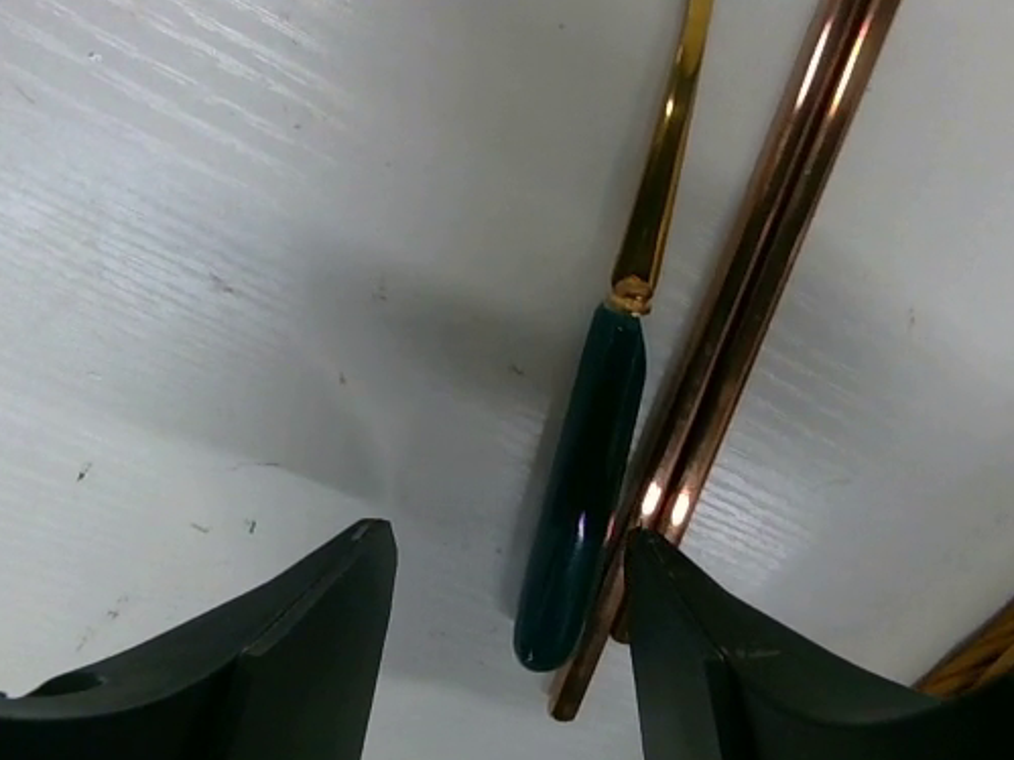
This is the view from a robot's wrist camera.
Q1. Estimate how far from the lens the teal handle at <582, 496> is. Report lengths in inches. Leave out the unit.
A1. 5.9

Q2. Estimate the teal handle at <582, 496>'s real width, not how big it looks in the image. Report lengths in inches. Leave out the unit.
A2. 0.5

